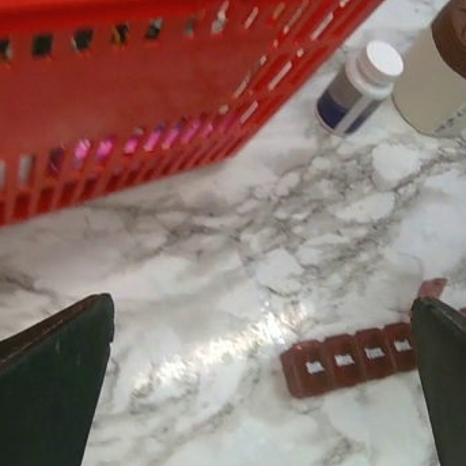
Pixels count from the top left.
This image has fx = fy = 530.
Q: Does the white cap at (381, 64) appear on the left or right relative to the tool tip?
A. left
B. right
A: B. right
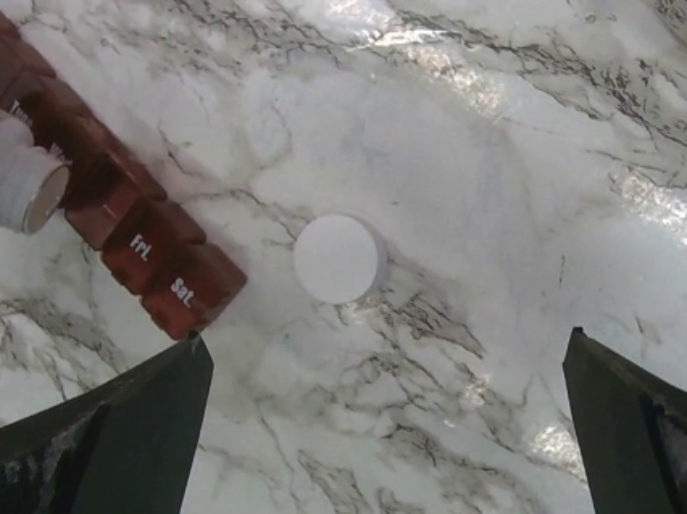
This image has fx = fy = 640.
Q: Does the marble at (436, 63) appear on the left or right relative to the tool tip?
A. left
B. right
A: B. right
